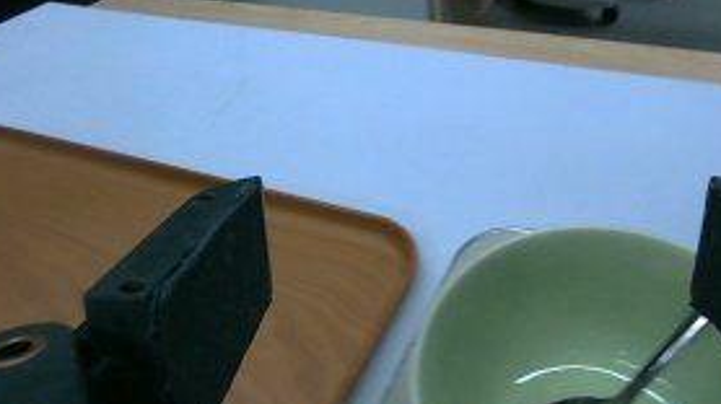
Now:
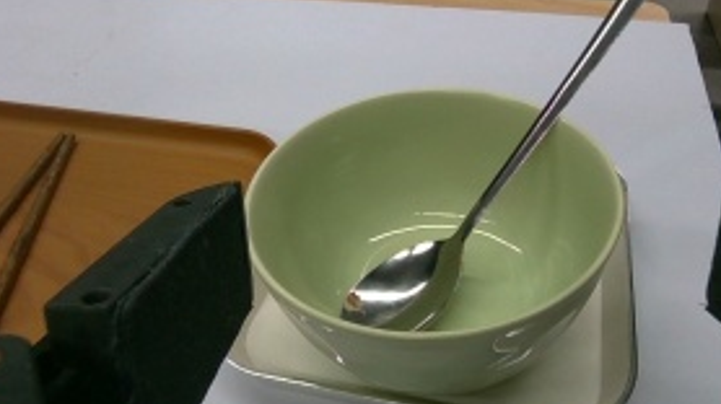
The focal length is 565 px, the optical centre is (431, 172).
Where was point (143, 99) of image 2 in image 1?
[276, 163]
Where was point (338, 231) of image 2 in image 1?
[487, 372]
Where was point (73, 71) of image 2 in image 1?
[210, 123]
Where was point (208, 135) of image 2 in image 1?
[342, 218]
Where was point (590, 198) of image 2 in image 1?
out of view
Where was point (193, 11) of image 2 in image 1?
[319, 58]
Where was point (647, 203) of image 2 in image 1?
out of view
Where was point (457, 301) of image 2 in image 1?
out of view
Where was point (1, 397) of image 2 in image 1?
on the gripper
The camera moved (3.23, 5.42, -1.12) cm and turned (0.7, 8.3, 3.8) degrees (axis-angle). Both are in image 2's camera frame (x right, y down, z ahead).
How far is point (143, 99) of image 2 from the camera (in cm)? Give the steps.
In image 1: (276, 163)
Lens distortion: small
With the camera's turn undone = (276, 163) rotated by (-0.7, -8.3, -3.8) degrees = (184, 183)
Disparity in y = 183 − 99 = 84 px
Pixels from centre = 183 − 172 = 11 px
Depth = (focal length × move down − pixels from centre × move ahead) ÷ disparity = (565 × 5.42 − 11 × (-1.12)) ÷ 84 = (3062.3 − (-12.32)) ÷ 84 = 3074.62 ÷ 84 = 36.6 cm
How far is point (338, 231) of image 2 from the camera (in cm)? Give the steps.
In image 1: (487, 372)
Lens distortion: small
With the camera's turn undone = (487, 372) rotated by (-0.7, -8.3, -3.8) degrees = (418, 377)
Disparity in y = 377 − 231 = 146 px
Pixels from centre = 377 − 172 = 205 px
Depth = (focal length × move down − pixels from centre × move ahead) ÷ disparity = (565 × 5.42 − 205 × (-1.12)) ÷ 146 = (3062.3 − (-229.6)) ÷ 146 = 3291.9 ÷ 146 = 22.5 cm
